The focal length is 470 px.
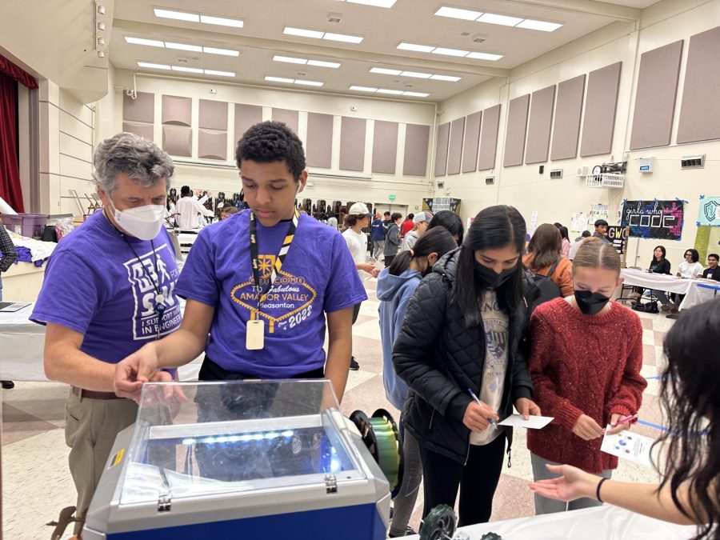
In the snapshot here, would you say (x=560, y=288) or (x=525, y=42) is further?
(x=525, y=42)

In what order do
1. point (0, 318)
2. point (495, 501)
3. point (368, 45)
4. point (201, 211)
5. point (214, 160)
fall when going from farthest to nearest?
point (214, 160)
point (368, 45)
point (201, 211)
point (0, 318)
point (495, 501)

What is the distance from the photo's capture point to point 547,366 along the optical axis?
1.67 metres

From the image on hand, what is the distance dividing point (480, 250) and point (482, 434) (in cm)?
61

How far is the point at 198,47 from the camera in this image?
12.7m

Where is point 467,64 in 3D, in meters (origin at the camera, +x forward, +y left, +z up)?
(12.92, -2.96, 5.66)

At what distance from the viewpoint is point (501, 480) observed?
8.57 ft

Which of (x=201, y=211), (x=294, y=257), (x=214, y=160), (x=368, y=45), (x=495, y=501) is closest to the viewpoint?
(x=294, y=257)

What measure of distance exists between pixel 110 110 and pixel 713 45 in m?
15.1

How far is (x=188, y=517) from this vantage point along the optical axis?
2.00 feet

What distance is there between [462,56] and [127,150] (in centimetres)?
1256

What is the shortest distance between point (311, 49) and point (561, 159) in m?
6.90

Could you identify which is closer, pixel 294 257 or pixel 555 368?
pixel 294 257

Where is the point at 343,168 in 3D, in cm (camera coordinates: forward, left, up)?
(1689, 59, 366)

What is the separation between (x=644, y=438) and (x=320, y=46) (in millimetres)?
12644

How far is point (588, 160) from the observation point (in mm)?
10430

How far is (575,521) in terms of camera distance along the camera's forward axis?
126 centimetres

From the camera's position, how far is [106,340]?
1276mm

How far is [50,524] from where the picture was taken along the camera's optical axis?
1.46 metres

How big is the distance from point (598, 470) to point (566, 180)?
10.6m

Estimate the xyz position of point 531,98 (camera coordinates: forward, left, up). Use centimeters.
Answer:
(1237, -452, 453)

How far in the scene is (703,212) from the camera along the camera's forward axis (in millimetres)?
7992

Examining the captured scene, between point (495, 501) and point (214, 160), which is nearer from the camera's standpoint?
point (495, 501)
